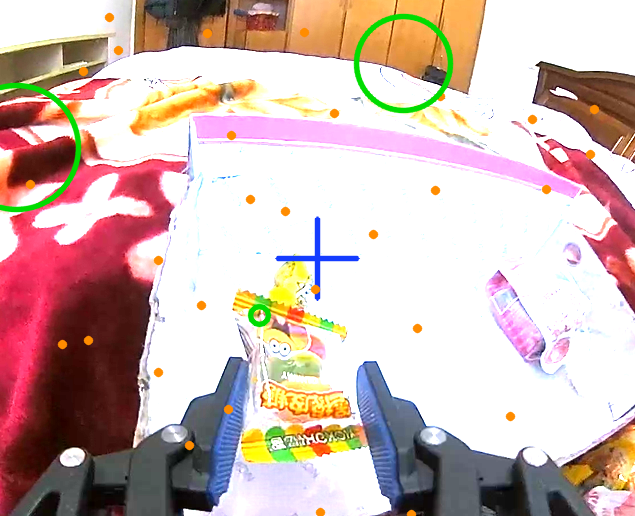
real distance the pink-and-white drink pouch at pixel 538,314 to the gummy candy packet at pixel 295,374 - 16 centimetres
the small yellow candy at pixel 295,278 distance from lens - 17 centimetres
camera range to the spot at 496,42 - 215 centimetres
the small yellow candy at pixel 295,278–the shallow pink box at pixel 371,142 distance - 8 centimetres
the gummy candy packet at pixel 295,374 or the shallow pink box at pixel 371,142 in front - the gummy candy packet
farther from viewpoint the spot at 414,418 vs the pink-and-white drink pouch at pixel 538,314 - the pink-and-white drink pouch at pixel 538,314
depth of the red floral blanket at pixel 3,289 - 14 centimetres
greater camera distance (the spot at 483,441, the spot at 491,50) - the spot at 491,50
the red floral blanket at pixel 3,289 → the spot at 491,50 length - 316 centimetres
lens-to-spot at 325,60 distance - 89 centimetres
